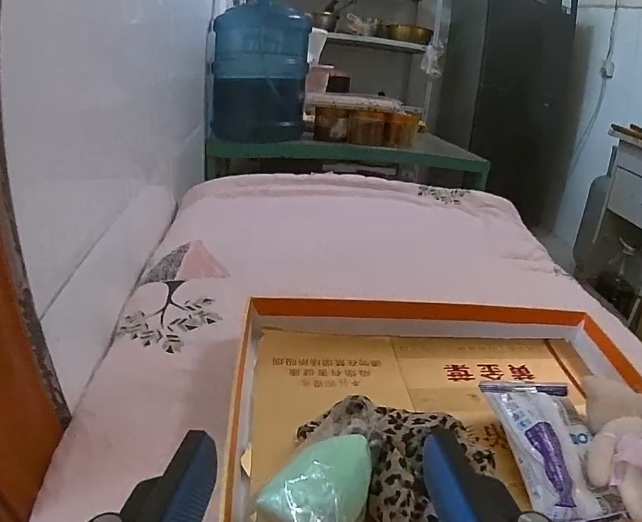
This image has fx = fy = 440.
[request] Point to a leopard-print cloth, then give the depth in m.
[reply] (399, 468), 0.182 metres
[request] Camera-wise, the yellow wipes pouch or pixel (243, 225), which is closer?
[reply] The camera can't see the yellow wipes pouch from here.
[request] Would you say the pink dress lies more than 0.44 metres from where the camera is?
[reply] Nope
